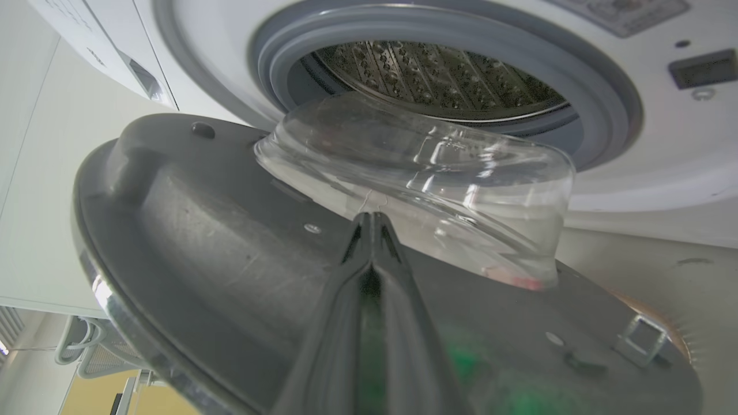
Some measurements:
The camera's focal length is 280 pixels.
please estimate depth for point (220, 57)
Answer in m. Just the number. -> 0.259
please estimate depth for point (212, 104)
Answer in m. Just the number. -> 0.346
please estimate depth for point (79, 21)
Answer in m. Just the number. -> 0.231
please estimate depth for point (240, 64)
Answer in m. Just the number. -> 0.265
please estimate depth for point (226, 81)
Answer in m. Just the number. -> 0.313
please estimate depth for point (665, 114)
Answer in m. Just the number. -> 0.175
